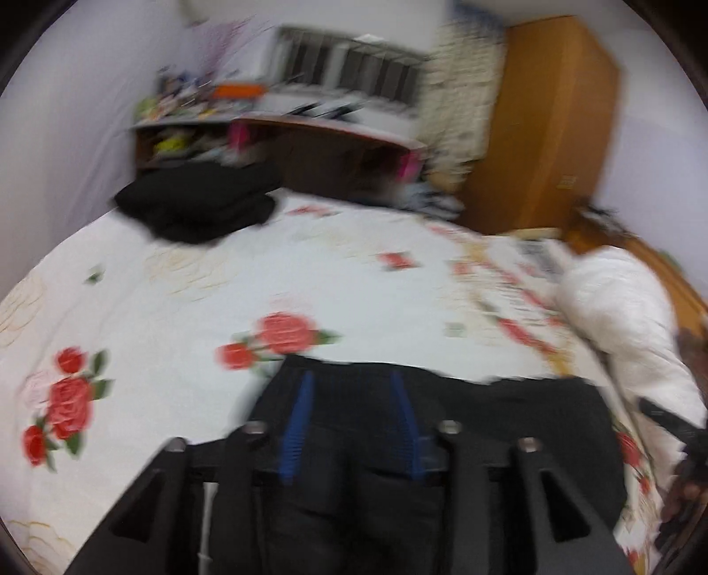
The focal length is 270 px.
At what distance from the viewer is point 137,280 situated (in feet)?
1.189

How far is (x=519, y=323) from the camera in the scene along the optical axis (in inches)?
23.28

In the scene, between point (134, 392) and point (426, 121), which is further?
point (426, 121)

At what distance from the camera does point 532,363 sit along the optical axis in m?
0.470

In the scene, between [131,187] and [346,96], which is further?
[346,96]

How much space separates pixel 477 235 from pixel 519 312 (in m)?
0.589

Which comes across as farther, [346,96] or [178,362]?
[346,96]

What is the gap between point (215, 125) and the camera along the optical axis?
46.07 inches

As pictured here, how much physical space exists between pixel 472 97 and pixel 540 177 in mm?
793

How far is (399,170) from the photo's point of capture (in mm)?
1092

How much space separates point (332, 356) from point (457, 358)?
21.7 centimetres

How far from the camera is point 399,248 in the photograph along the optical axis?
0.754 m

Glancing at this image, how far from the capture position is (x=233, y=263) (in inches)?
19.33

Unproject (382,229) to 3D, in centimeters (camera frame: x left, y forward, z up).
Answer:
(-10.5, 84.7, 24.0)

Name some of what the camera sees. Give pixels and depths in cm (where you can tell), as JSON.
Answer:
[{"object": "large black garment", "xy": [509, 425]}, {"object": "cluttered desk", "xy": [283, 133], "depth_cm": 129.6}, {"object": "rose-patterned bed sheet", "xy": [186, 305], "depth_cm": 36.7}, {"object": "wooden wardrobe", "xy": [549, 124], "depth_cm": 85.4}]

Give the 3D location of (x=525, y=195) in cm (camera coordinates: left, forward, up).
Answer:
(-90.0, 110.4, 55.9)

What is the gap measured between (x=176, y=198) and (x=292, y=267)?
0.968 feet

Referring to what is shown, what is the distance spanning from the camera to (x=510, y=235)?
116.9 centimetres
